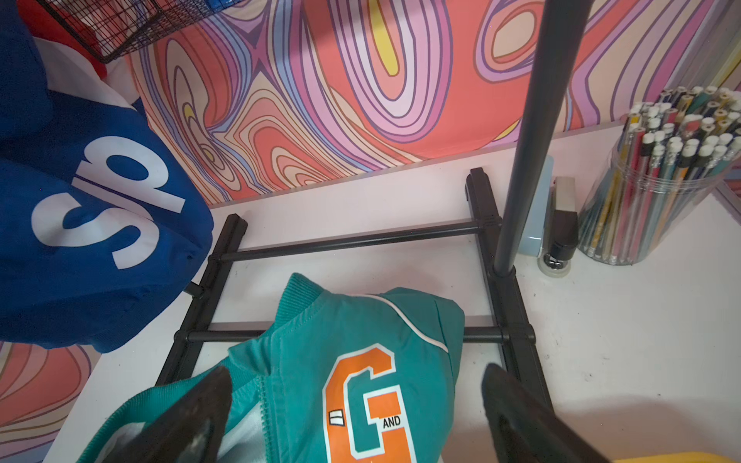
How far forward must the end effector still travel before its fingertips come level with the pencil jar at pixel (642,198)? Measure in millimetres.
about 201 mm
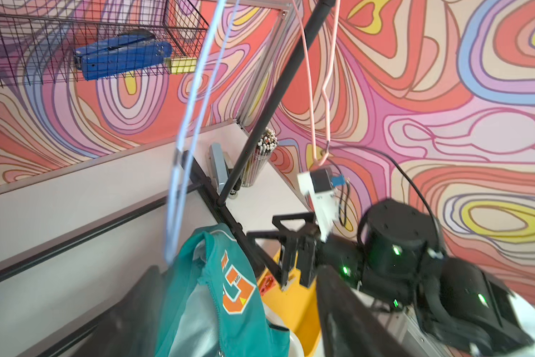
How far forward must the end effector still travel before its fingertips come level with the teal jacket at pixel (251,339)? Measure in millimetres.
about 143 mm
